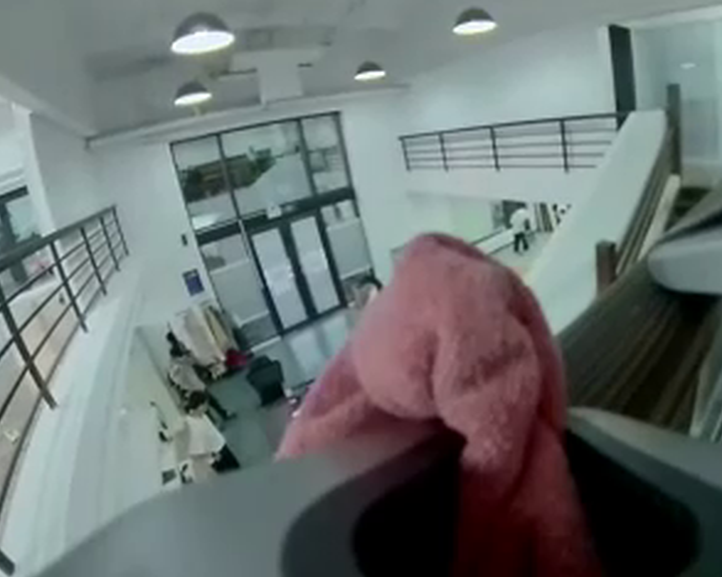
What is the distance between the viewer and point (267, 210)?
7706 millimetres

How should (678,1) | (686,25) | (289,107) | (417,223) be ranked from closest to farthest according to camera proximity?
(678,1) < (686,25) < (289,107) < (417,223)

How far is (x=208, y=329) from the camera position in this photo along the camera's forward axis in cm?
714.7

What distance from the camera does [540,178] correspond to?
4974mm

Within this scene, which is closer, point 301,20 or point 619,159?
point 619,159

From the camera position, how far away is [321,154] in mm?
7901

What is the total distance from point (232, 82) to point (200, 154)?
1.417 metres

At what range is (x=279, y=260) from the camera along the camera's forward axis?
8072 mm

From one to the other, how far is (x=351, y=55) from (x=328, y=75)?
614 millimetres

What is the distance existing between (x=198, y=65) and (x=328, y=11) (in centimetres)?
233.2

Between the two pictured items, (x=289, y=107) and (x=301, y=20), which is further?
(x=289, y=107)

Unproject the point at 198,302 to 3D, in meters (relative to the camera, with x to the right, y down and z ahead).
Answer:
(-3.026, 0.295, 7.222)

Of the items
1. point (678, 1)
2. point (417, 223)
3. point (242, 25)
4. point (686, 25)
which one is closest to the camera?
point (678, 1)

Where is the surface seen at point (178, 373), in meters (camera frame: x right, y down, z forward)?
(-3.362, 1.568, 7.062)

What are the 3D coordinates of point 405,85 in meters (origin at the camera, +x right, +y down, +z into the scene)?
(0.735, -4.393, 7.360)

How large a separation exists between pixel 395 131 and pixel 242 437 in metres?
6.698

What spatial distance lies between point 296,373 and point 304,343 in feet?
3.289

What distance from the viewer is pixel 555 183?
4.767m

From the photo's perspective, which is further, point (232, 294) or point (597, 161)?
point (232, 294)

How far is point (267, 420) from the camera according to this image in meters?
5.231

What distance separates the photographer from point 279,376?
541.2 cm

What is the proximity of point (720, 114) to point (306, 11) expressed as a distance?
6521mm

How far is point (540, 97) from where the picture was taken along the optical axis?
177.11 inches
